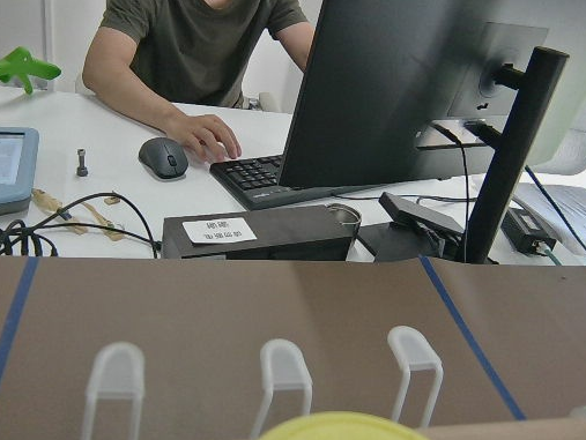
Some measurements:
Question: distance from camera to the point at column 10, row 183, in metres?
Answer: 0.714 m

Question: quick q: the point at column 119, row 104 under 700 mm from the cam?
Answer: no

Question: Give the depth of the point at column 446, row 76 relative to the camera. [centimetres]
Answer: 62.6 cm

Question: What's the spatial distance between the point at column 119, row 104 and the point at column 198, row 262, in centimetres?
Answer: 61.5 cm

